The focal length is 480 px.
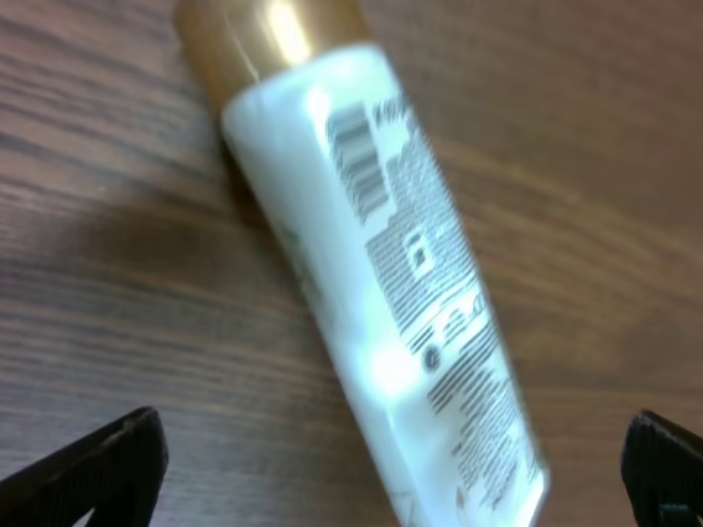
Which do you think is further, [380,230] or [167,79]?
[167,79]

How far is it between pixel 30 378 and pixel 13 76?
88mm

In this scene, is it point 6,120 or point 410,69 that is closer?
point 6,120

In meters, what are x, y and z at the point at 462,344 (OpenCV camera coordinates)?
(0.033, 0.024, 0.139)

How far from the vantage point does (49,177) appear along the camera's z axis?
0.477 feet

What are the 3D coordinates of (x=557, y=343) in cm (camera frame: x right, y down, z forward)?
(8.9, 3.4, 19.7)

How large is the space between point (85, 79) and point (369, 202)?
9.4 cm

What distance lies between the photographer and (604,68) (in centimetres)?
18.9

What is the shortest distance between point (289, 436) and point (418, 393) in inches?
2.47

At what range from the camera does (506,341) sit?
7.50 inches

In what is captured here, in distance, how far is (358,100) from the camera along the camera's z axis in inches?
4.64

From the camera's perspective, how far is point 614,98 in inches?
7.56

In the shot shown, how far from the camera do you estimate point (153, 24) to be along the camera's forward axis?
147 millimetres

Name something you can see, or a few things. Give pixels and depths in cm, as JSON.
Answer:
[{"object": "barcode", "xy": [353, 151], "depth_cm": 11.8}, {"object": "tube", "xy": [382, 249], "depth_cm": 12.5}]

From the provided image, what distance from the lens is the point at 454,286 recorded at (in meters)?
0.138

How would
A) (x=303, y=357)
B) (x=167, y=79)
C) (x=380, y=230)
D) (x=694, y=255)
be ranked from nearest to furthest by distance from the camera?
(x=380, y=230) < (x=167, y=79) < (x=303, y=357) < (x=694, y=255)

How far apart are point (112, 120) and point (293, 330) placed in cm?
8.6

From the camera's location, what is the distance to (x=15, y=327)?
0.148m
